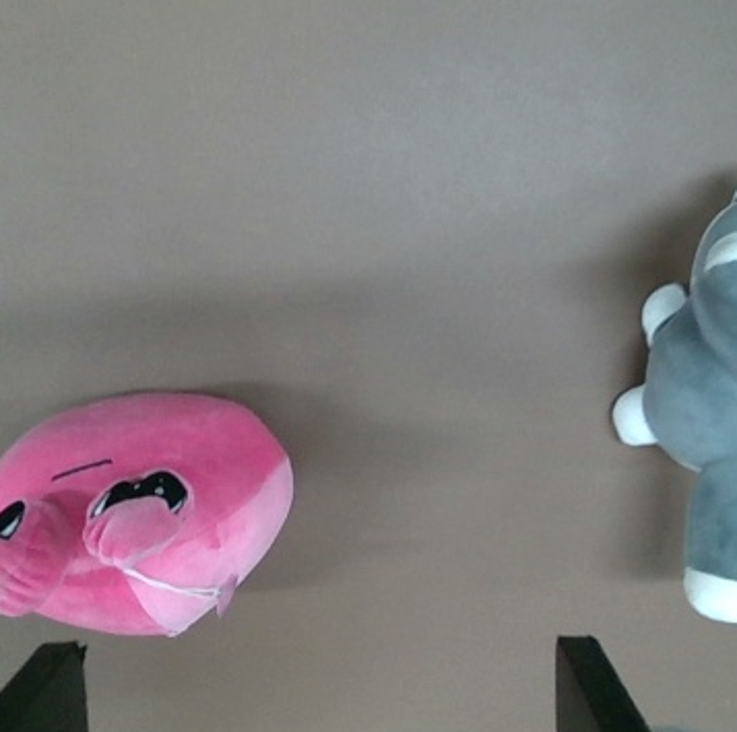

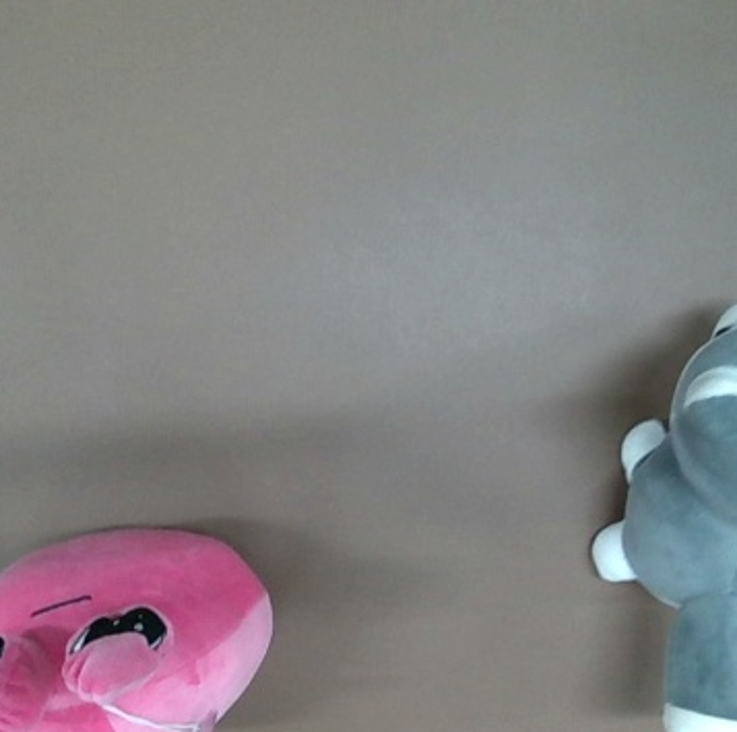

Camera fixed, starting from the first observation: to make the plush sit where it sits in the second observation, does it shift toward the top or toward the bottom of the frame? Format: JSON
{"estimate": "toward the bottom"}
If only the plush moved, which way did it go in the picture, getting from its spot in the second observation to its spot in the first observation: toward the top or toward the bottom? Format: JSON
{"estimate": "toward the top"}
